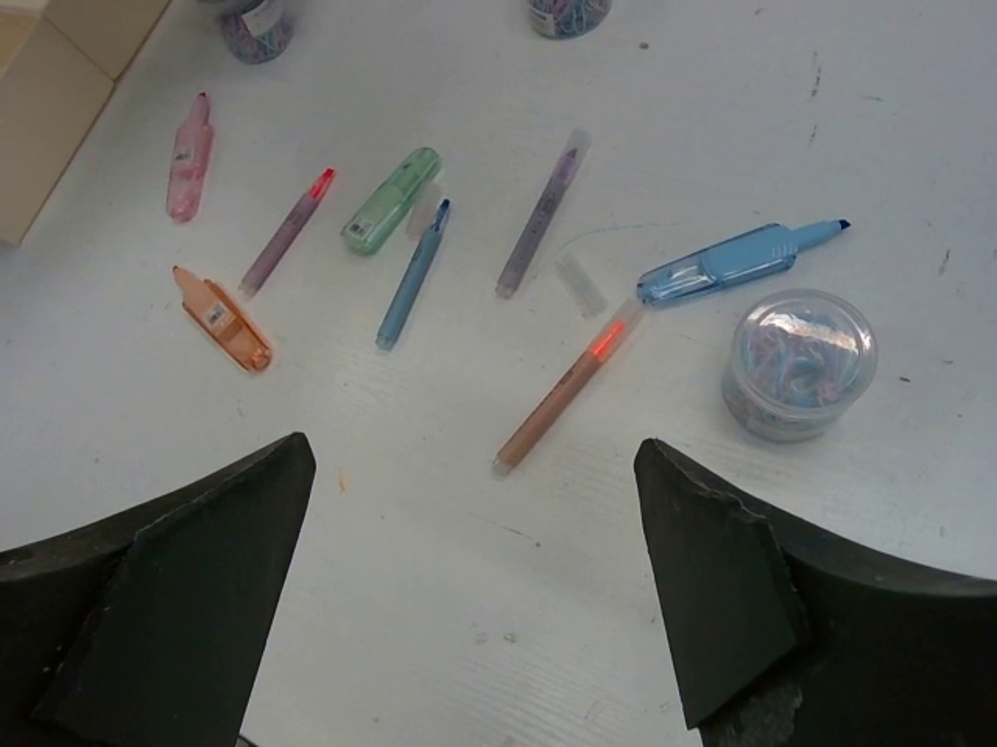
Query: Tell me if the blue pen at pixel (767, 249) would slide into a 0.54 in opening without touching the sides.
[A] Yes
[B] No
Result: B
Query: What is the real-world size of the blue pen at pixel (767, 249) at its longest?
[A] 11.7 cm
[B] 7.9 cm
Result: A
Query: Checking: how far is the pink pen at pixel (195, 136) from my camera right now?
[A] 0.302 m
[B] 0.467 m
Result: B
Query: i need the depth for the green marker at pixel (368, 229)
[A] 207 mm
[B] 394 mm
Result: B
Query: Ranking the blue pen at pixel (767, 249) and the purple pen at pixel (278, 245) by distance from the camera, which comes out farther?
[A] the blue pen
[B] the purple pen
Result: B
